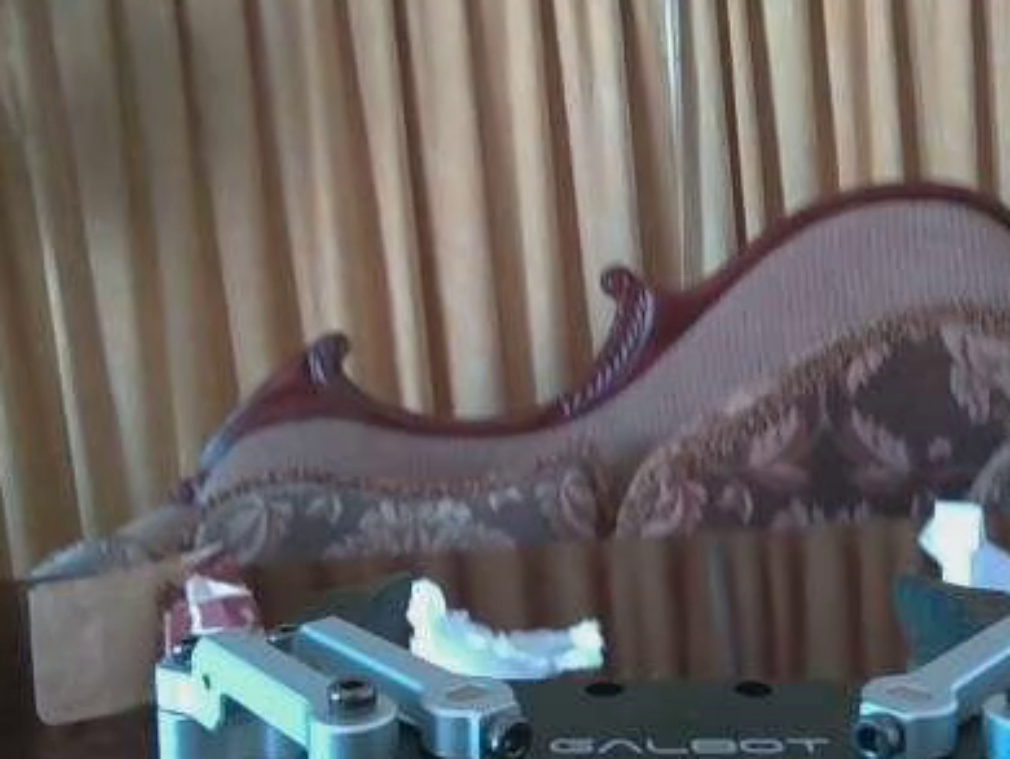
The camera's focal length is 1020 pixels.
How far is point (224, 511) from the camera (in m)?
1.694
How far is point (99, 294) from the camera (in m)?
2.501
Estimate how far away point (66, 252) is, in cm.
248.2
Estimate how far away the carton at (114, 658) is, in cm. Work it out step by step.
Physical size: about 7.0 cm
Endpoints: (98, 574), (125, 711)
Apparent size = sqrt((125 - 98)^2 + (711 - 574)^2) = 140 px
Depth = focal length * physical size / apparent size = 1020 * 7.0 / 140 = 51.0 cm
